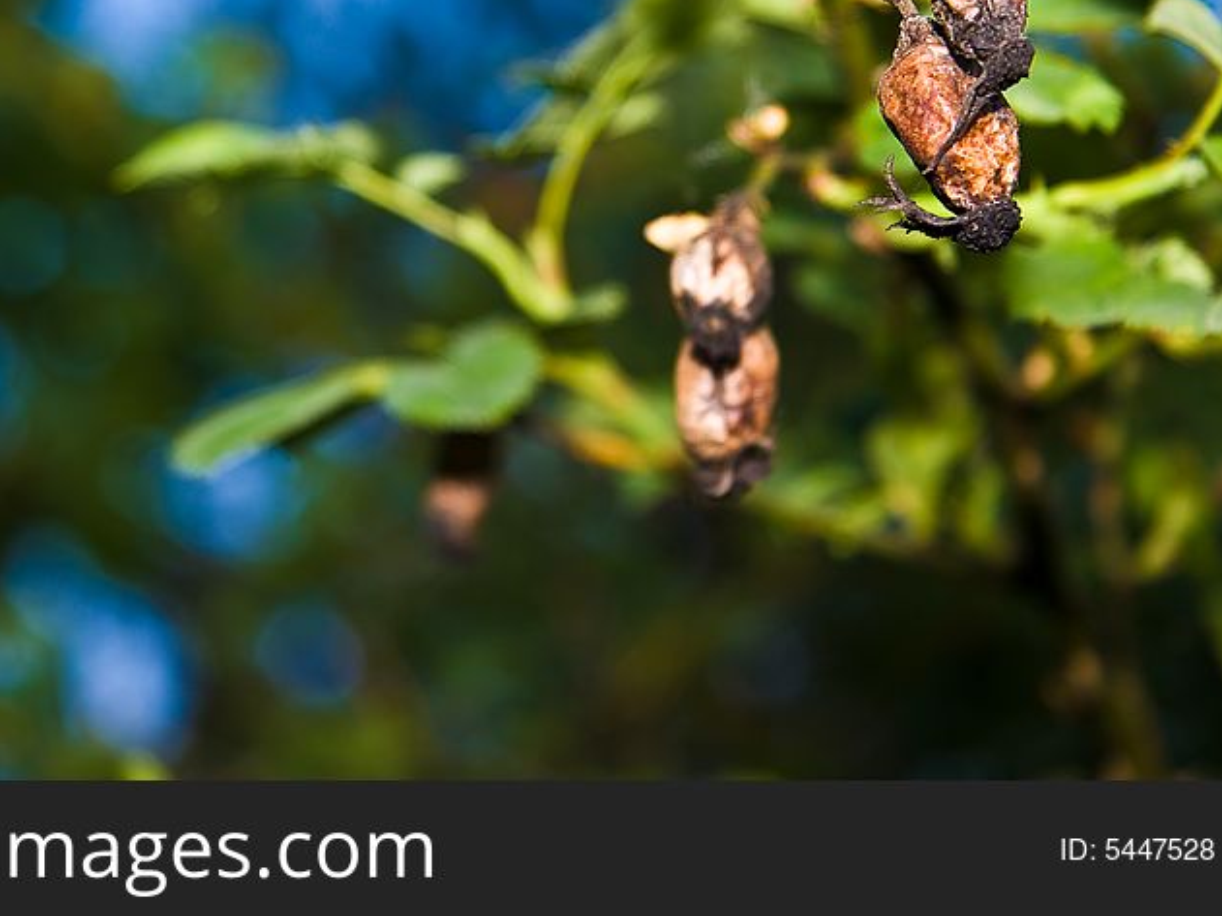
Question: What is the distance between the camera and the brown shriveled fruit at (971, 157), in mm?
Answer: 194 mm.

Question: Checking: how far is the rose hip cluster at (959, 99) from my camera right now, in mm?
Answer: 193 mm.

Question: the dried rose hip fruit at (723, 343) vs point (922, 514), which is further away
Answer: Point (922, 514).

Question: What's the camera depth reading for point (1164, 270), in mm?
Answer: 241 mm.

Question: What is the depth value of point (702, 0), in mm?
Answer: 266 mm.

Question: Are the camera and point (622, 425) separated by more than 140 mm?
Answer: Yes.

Question: need distance the dried rose hip fruit at (723, 343) to the rose hip cluster at (959, 99)
(in mm)
Answer: 43 mm.

